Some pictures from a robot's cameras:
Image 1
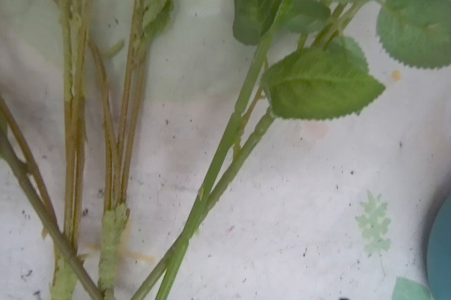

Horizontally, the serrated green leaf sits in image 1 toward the right.
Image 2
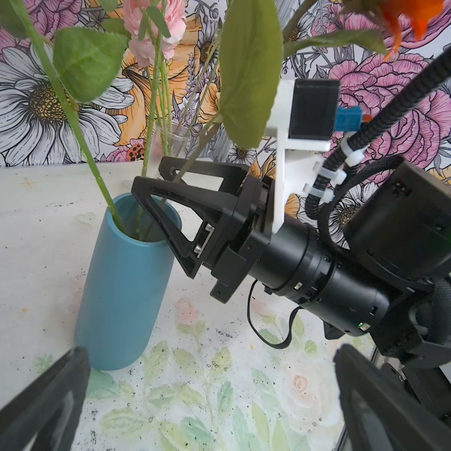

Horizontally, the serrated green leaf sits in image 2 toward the left.
